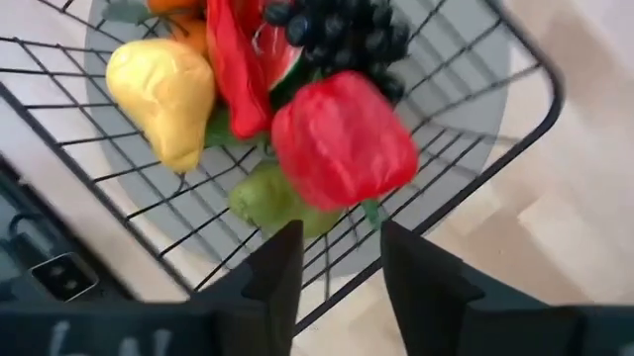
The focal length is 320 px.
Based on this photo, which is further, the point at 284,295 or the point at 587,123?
the point at 587,123

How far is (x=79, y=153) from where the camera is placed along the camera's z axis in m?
0.31

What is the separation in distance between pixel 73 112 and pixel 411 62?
1.050 feet

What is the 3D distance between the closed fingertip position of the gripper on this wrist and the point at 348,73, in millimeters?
101

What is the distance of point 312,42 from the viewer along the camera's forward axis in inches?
7.32

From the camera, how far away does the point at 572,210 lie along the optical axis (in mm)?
277

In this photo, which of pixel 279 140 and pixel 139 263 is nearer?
pixel 279 140

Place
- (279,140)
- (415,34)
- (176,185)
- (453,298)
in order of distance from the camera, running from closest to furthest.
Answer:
(453,298) → (279,140) → (415,34) → (176,185)

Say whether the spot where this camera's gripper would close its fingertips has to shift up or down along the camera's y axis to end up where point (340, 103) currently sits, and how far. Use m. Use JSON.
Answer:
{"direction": "up", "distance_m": 0.056}

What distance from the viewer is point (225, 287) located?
6.1cm

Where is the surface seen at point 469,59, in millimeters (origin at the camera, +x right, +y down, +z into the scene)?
(129, -98, 269)

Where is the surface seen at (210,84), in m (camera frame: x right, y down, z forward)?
(-0.073, -0.063, 0.221)

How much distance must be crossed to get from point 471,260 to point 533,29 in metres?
0.20

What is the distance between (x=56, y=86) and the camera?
0.31 meters

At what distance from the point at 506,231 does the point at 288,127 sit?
0.749 feet

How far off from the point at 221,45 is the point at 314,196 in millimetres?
119

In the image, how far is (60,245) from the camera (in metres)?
0.32

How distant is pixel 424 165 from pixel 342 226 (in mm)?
91

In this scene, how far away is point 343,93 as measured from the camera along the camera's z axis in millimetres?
166

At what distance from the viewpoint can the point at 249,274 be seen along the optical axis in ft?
0.21

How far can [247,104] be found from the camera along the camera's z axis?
207mm

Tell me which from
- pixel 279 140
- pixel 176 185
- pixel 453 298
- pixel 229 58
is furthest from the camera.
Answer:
pixel 176 185

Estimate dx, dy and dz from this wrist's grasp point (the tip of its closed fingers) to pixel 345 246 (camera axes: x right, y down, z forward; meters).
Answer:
(0.016, 0.046, 0.186)

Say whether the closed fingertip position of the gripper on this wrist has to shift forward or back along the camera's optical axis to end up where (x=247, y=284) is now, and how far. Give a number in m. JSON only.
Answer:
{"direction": "back", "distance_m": 0.047}

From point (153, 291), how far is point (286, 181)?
0.715 ft

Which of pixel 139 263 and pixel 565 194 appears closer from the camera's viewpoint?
pixel 565 194

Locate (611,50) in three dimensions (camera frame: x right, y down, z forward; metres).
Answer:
(0.241, -0.102, 0.260)
